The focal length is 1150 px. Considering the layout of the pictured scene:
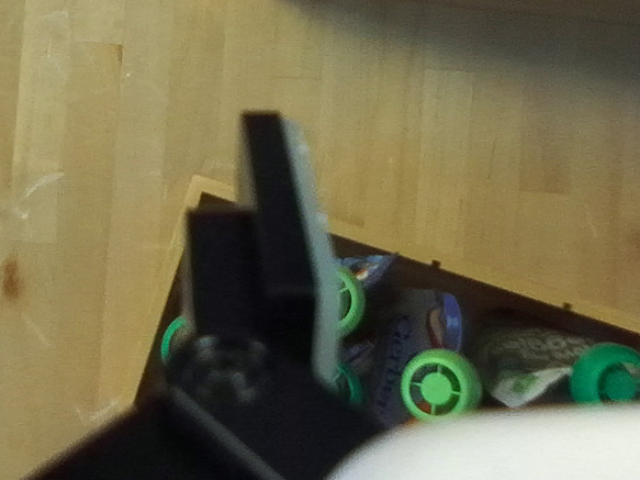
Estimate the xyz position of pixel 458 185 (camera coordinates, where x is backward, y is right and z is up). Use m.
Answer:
(-0.654, 0.074, 0.031)

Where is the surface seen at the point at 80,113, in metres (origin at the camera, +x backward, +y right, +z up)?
(-0.625, -0.133, 0.070)

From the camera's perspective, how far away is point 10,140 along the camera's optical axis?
0.620 meters

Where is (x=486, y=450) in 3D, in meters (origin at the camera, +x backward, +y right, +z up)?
(-0.095, 0.013, -0.016)

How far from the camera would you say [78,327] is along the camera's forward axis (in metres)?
0.628

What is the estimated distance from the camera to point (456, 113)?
65.3 cm

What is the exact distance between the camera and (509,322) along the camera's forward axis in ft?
1.972

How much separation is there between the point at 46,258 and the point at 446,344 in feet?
0.760

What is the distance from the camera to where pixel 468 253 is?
25.82 inches

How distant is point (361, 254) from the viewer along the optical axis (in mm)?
588

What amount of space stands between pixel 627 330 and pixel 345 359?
140 mm

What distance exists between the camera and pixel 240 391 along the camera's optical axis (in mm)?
113

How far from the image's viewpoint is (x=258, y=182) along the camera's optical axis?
146 millimetres

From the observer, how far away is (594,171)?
664mm
